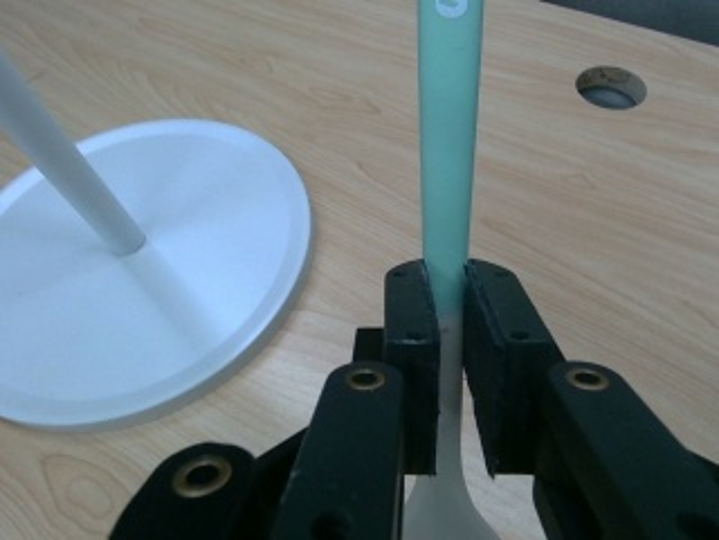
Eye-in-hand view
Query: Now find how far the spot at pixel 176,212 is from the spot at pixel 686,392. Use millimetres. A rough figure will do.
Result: 290
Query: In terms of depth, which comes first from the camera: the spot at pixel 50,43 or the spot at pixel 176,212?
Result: spot at pixel 176,212
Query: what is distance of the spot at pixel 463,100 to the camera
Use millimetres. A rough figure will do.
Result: 80
